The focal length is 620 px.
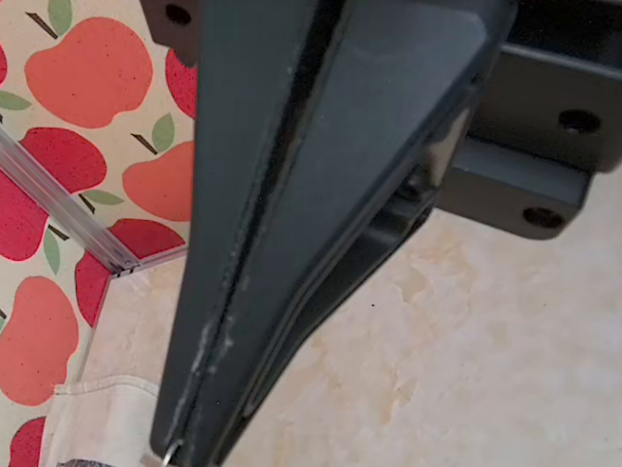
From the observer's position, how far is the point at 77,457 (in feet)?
2.10

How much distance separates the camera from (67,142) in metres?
0.85

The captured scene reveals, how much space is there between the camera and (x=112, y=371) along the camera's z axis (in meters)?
0.83

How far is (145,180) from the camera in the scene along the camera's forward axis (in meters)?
0.90

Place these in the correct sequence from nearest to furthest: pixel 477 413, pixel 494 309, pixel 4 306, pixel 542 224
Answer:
pixel 542 224 < pixel 477 413 < pixel 494 309 < pixel 4 306

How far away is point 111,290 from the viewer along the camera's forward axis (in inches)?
37.48

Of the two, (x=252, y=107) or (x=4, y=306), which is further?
(x=4, y=306)

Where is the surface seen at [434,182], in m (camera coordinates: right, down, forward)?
(0.022, -0.009, 0.135)

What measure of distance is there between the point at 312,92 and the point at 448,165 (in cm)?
4.1

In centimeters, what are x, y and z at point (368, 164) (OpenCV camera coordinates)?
(0.7, -0.9, 9.8)

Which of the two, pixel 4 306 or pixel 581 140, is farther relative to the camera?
pixel 4 306

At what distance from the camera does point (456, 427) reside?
56.8 cm

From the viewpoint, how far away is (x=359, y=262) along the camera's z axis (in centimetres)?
13.8

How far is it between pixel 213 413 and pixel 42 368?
84.1 centimetres

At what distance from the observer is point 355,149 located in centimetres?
9.9

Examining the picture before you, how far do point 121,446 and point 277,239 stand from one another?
587mm

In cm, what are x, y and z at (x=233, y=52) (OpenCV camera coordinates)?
(-1.3, -2.7, 10.1)

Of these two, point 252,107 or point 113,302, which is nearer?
point 252,107

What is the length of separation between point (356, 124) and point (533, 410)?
499mm

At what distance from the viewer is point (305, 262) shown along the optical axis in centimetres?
9.9

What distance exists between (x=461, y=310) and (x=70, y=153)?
22.25 inches

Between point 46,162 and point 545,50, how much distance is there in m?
0.89

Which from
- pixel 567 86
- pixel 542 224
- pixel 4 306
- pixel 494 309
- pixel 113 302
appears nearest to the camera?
pixel 567 86
